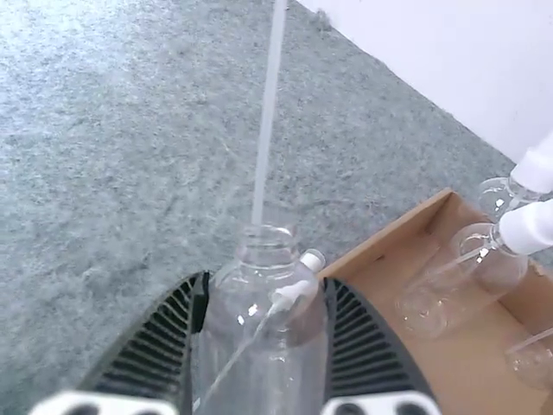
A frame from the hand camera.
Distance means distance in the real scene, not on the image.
A straight line from the spot at pixel column 168, row 317 to the spot at pixel column 294, row 374 would be 0.048 metres long.
Along the camera's viewing axis, the spot at pixel column 359, row 321 is 0.105 metres out.
The spot at pixel column 150, row 47 and the spot at pixel column 359, row 321 sit about 0.402 metres from each other.
Measured in 3D, the distance from the spot at pixel column 288, row 216 to the spot at pixel column 433, row 278 is 0.120 metres.
